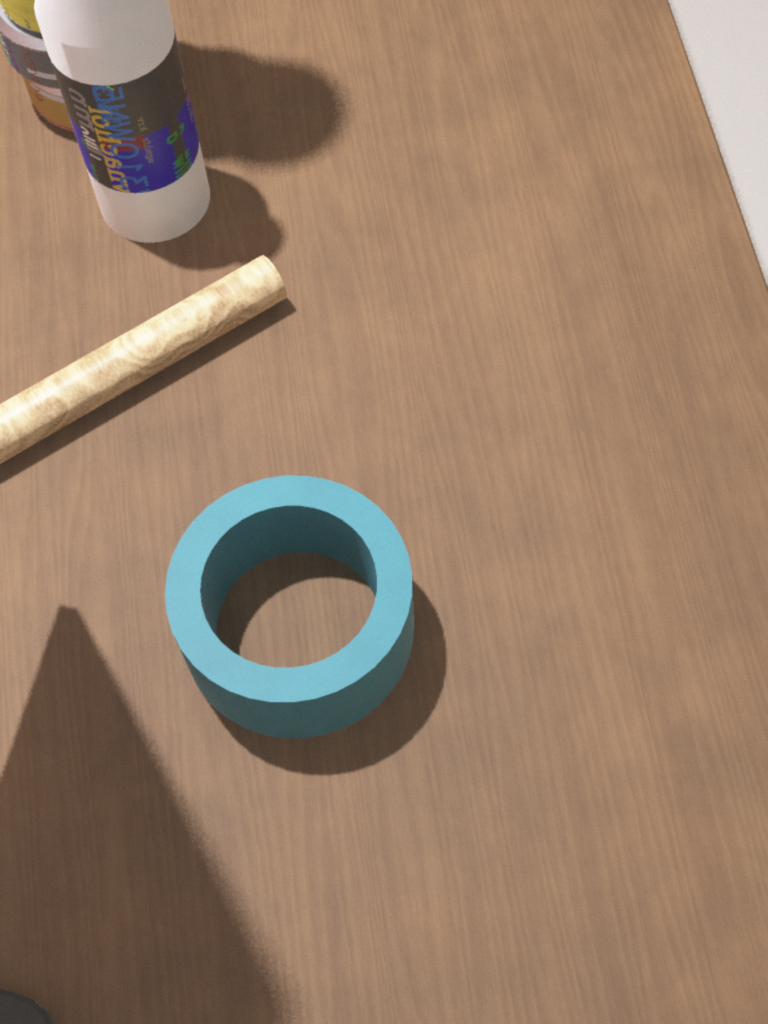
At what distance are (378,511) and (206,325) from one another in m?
0.150

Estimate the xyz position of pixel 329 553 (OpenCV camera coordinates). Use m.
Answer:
(-0.025, 0.019, 0.646)

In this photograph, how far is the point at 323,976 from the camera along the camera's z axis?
563 millimetres

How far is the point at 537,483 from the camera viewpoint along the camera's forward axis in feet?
2.176

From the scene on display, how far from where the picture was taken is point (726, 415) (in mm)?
677

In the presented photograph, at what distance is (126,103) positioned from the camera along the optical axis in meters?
0.646

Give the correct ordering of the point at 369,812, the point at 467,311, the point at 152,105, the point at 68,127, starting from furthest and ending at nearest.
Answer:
the point at 68,127
the point at 467,311
the point at 152,105
the point at 369,812

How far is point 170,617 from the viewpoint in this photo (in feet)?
1.922

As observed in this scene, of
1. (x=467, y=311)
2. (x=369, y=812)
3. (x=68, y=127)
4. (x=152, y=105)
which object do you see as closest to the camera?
(x=369, y=812)

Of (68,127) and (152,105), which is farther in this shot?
(68,127)

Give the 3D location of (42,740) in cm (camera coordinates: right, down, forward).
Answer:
(-15.2, 10.1, 61.3)

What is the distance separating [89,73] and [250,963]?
1.306 ft

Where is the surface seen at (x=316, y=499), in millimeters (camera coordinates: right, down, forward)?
(-30, -6, 609)

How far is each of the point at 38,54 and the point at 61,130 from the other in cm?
6.3

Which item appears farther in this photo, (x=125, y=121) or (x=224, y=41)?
(x=224, y=41)

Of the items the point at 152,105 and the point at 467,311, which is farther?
the point at 467,311

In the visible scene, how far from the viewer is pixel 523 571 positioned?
0.643m

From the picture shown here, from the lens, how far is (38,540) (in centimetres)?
65.8

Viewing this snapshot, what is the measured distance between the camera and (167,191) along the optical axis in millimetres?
706

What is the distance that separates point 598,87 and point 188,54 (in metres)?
0.236

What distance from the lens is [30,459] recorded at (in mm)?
679

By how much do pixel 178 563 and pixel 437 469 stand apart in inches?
5.58

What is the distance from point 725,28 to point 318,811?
137.5 centimetres
